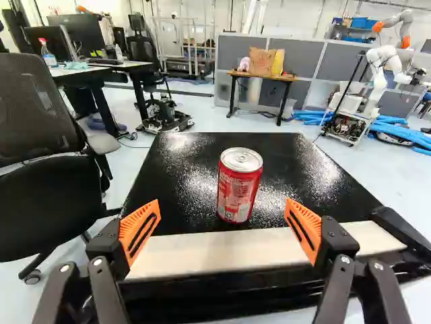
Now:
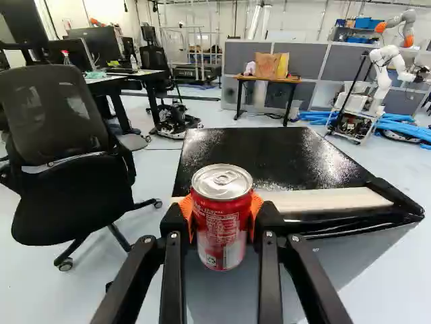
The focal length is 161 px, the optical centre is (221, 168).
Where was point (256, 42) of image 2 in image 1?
[250, 36]
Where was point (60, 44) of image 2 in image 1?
[37, 32]
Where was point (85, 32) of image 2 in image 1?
[66, 18]
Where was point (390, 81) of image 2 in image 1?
[385, 82]
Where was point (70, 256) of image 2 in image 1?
[37, 268]
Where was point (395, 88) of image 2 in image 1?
[390, 90]
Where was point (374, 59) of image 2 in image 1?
[370, 59]
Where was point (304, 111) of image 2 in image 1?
[299, 110]
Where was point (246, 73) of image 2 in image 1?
[239, 69]
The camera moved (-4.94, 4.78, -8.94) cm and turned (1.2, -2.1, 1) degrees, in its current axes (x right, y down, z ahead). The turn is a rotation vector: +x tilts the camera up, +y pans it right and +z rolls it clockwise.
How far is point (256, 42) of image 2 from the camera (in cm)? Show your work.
Same point in image 1: (250, 36)
Lens distortion: small
With the camera's turn undone = (250, 36) rotated by (-1.2, 2.1, -1) degrees = (253, 40)
Shift in x = 253 - 256 = -3 px, too small to triangulate
Depth by eye ≈ 259.0 cm
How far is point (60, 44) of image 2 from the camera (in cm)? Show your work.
Same point in image 1: (37, 32)
Lens distortion: too large to triangulate
Depth by eye ≈ 154.6 cm
